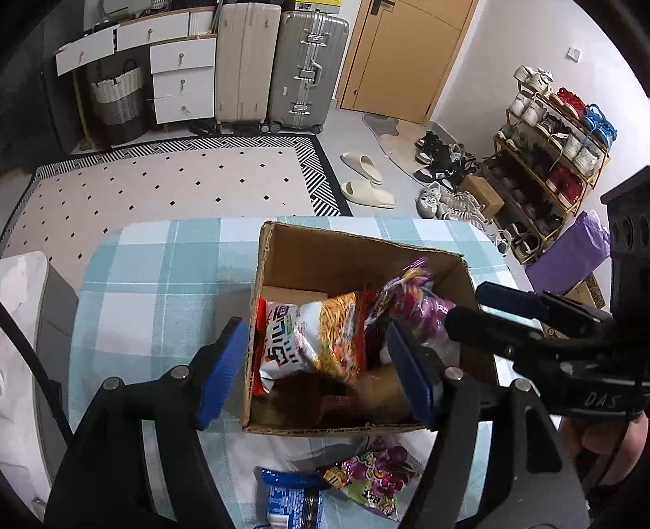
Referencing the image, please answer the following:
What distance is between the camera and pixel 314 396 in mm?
243

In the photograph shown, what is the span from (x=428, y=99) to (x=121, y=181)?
289.0 cm

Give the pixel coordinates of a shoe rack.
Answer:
(551,161)

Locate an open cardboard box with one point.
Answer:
[344, 248]

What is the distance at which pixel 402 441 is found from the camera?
239mm

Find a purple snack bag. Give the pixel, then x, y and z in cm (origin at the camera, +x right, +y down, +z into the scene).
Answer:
[373, 471], at (5.3, 22.2, 20.1)

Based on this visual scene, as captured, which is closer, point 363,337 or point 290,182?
point 363,337

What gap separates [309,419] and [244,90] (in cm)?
171.5

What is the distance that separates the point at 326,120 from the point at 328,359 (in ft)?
6.833

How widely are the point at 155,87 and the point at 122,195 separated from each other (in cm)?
75.0

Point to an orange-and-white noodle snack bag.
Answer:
(320,336)

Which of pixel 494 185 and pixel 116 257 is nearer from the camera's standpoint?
pixel 116 257

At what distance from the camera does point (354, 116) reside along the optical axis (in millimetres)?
2062

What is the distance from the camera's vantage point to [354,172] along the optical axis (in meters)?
1.480

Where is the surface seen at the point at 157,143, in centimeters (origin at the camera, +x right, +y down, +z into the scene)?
(-111.4, -79.4, 127.7)

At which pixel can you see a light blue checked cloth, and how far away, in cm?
[160, 285], 28.3 cm

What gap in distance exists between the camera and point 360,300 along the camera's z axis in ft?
0.787

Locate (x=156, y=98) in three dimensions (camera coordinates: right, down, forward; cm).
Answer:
(-108.0, -105.7, 109.5)

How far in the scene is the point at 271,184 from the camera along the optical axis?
4.046 feet

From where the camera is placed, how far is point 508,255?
4.819ft

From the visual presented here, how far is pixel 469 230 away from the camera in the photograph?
51.6 cm

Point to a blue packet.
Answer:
(292, 501)

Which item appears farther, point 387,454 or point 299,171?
point 299,171
